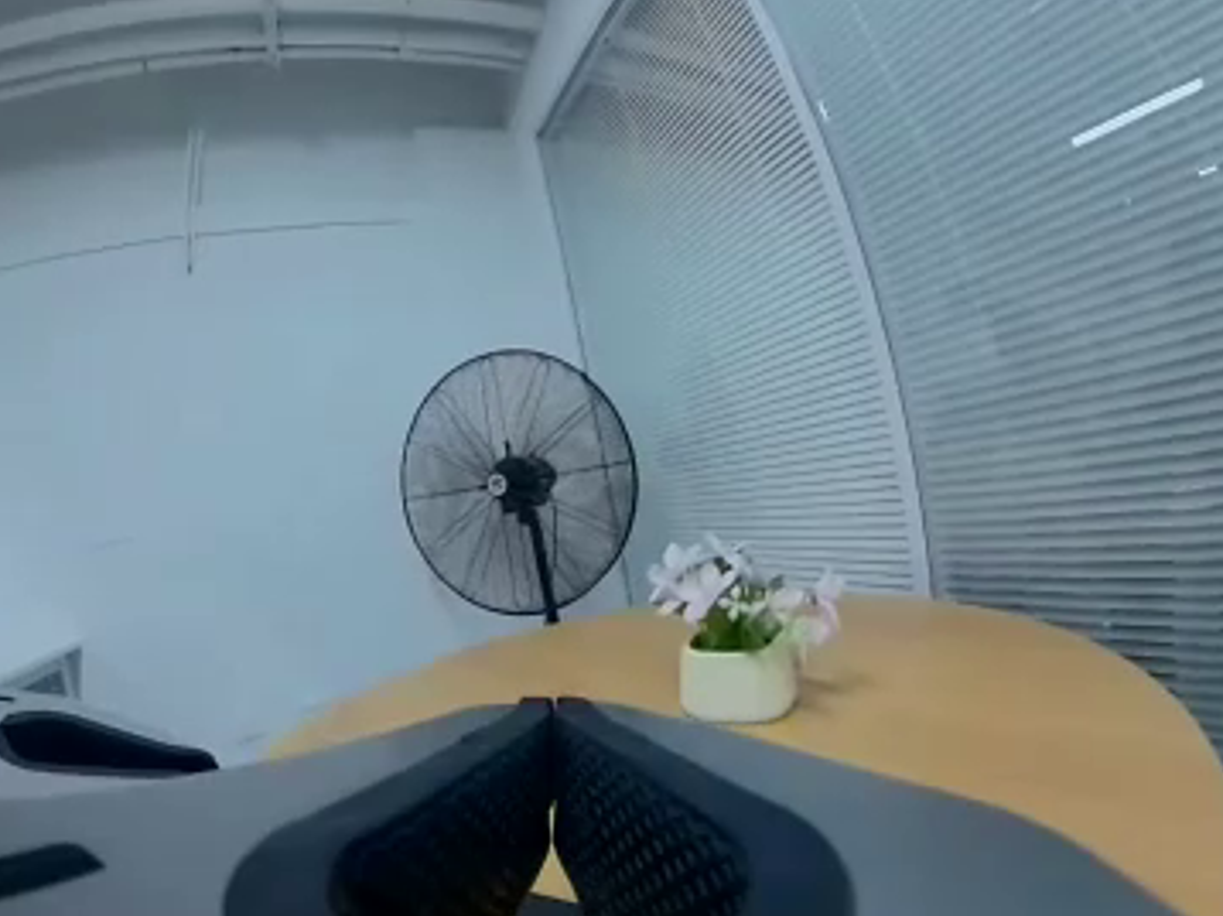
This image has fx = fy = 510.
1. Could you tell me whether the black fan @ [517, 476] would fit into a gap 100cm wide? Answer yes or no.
Yes
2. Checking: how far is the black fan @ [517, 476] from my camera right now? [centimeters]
150.5cm.
